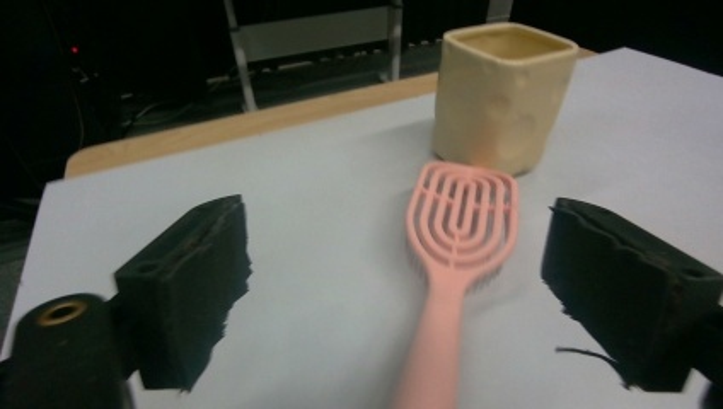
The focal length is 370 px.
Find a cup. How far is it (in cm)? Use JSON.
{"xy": [508, 62], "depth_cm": 25.4}
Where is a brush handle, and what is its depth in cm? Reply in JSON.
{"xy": [428, 387], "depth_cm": 16.6}
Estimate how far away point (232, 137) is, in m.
0.436
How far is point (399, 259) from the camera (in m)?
0.266
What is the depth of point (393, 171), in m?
0.348
